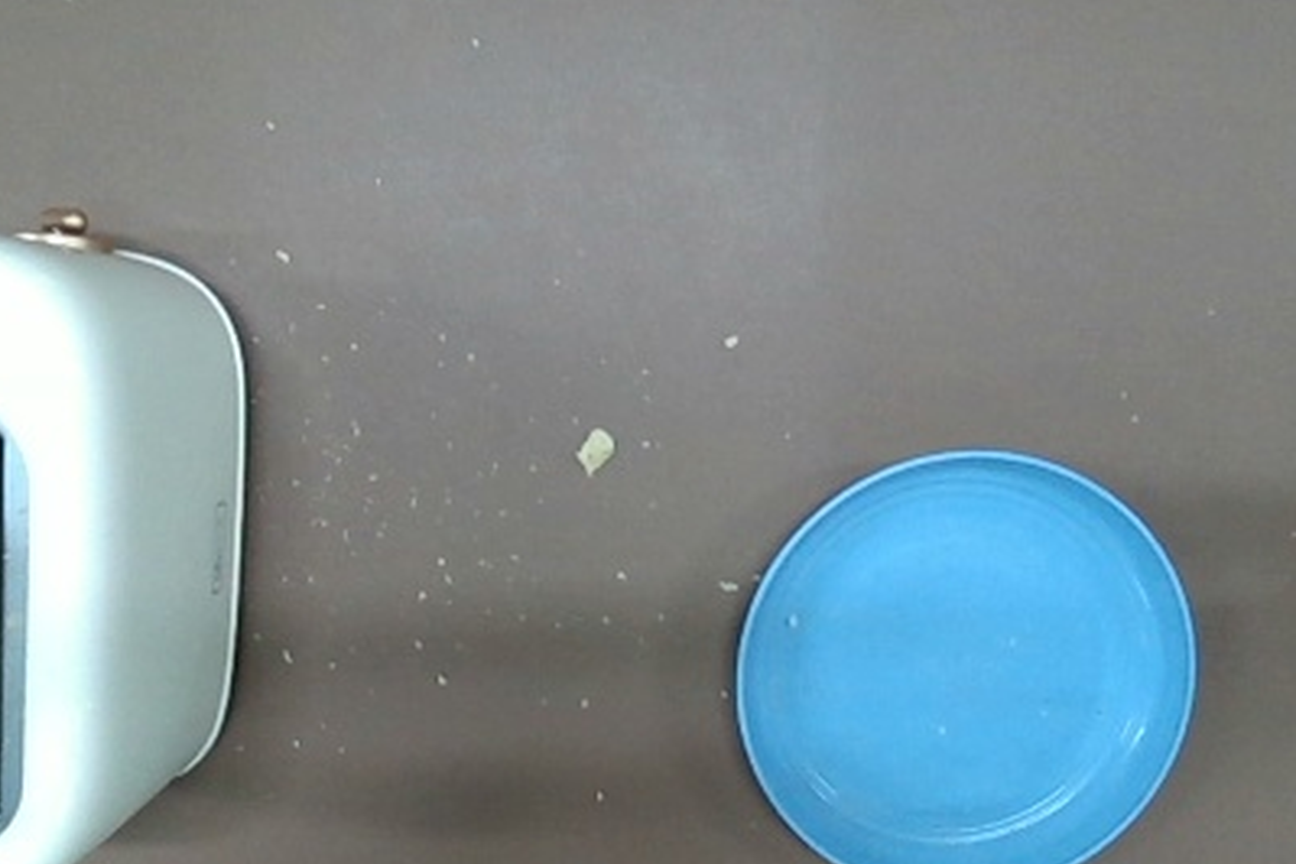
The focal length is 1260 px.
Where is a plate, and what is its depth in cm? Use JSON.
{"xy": [966, 641], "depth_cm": 55.8}
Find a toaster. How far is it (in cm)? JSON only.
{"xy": [43, 397], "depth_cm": 39.1}
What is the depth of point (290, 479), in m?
0.555
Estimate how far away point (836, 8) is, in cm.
52.4
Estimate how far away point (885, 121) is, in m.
0.531
